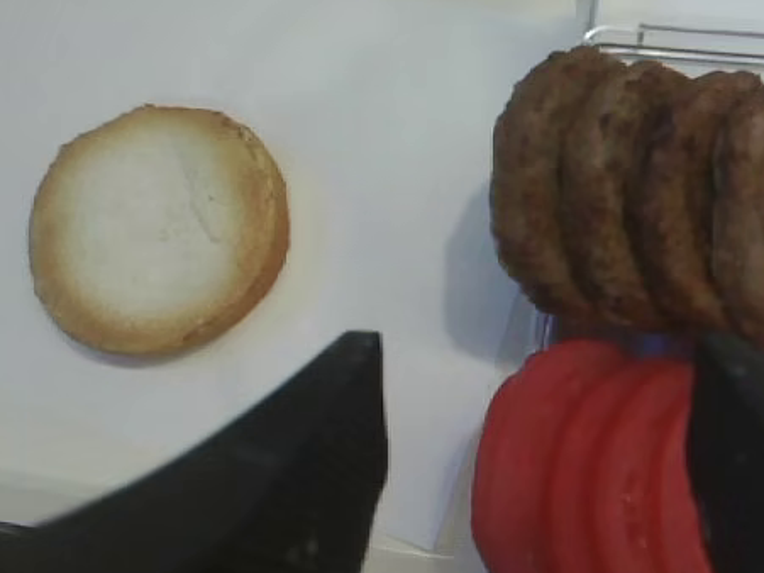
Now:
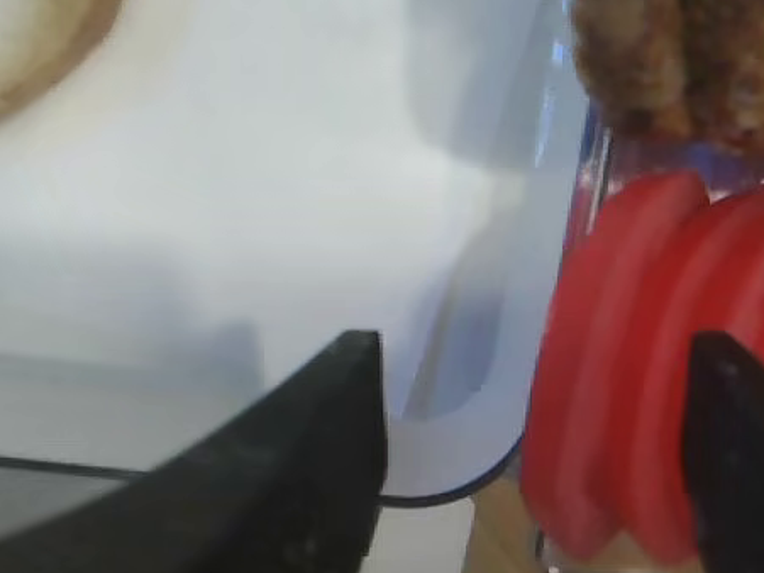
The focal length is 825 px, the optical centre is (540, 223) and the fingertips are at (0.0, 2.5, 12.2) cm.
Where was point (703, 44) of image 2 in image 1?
[572, 245]
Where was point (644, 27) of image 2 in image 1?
[526, 232]
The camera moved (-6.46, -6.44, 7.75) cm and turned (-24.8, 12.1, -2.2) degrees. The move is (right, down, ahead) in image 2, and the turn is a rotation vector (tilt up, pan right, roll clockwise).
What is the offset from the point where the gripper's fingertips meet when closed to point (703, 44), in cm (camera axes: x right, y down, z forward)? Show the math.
In image 1: (572, 245)
Lens distortion: small
With the camera's turn undone = (572, 245) rotated by (24.8, -12.1, 2.2) degrees = (395, -138)
Parallax in x = 395 − 703 = -308 px
Pixels from centre = 395 − 540 = -145 px
Depth = (focal length × move right − pixels from centre × move ahead) / parallax = (825 × (-6.46) − (-145) × 7.75) / (-308) = (-5329.5 − (-1123.75)) / (-308) = -4205.75 / (-308) = 13.7 cm
Right of the camera = (x − centre x) × depth / focal length = (703 − 540) × 13.7 / 825 = 2.7 cm
Down from the camera = (y − centre y) × depth / focal length = (44 − 223) × 13.7 / 825 = -3.0 cm
From the fingertips = (right, down, depth) − fingertips = (2.7, -3.0, 13.7) − (0.0, 2.5, 12.2) = (2.7, -5.5, 1.5) cm
Between the fingers? no
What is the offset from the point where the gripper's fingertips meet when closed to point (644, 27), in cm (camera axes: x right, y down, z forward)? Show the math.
In image 1: (526, 232)
Lens distortion: small
With the camera's turn undone = (526, 232) rotated by (24.8, -12.1, 2.2) degrees = (342, -158)
Parallax in x = 342 − 644 = -302 px
Pixels from centre = 342 − 540 = -198 px
Depth = (focal length × move right − pixels from centre × move ahead) / parallax = (825 × (-6.46) − (-198) × 7.75) / (-302) = (-5329.5 − (-1534.5)) / (-302) = -3795 / (-302) = 12.6 cm
Right of the camera = (x − centre x) × depth / focal length = (644 − 540) × 12.6 / 825 = 1.6 cm
Down from the camera = (y − centre y) × depth / focal length = (27 − 223) × 12.6 / 825 = -3.0 cm
From the fingertips = (right, down, depth) − fingertips = (1.6, -3.0, 12.6) − (0.0, 2.5, 12.2) = (1.6, -5.5, 0.4) cm
Between the fingers? no
